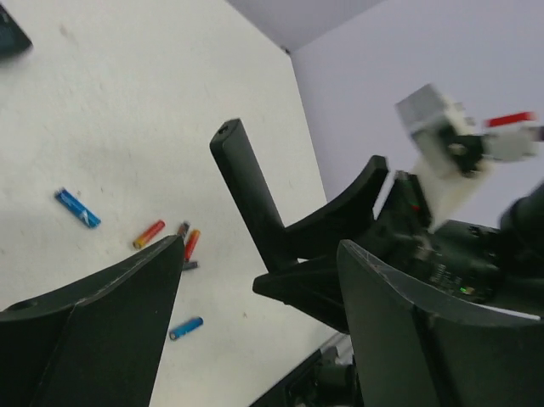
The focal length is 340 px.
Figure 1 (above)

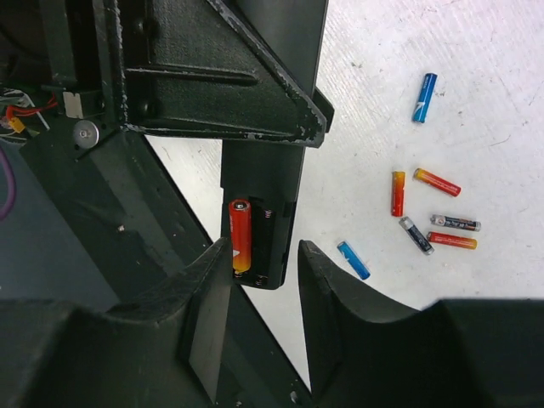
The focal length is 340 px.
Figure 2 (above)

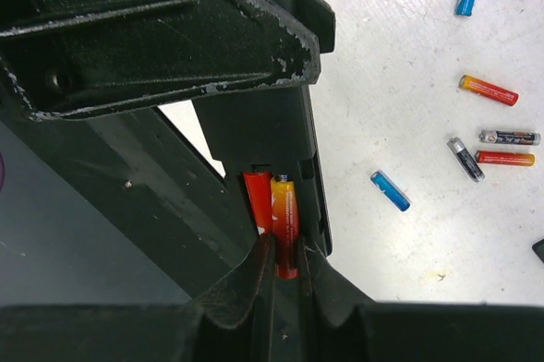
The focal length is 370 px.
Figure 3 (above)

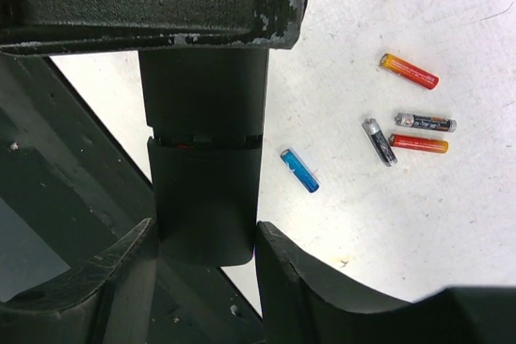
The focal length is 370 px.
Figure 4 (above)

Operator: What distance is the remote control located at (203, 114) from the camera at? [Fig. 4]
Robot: Along the camera's viewing axis, the remote control located at (203, 114) is 11.3 cm out.
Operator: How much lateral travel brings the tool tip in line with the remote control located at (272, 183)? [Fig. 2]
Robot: Lining my fingers up with the remote control located at (272, 183) takes a sideways move of 0.4 cm to the right.
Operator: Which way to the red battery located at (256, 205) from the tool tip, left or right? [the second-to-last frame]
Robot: The red battery located at (256, 205) lies to the gripper's left.
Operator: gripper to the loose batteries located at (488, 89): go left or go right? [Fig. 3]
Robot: For alignment with the loose batteries located at (488, 89), the direction of travel is right.
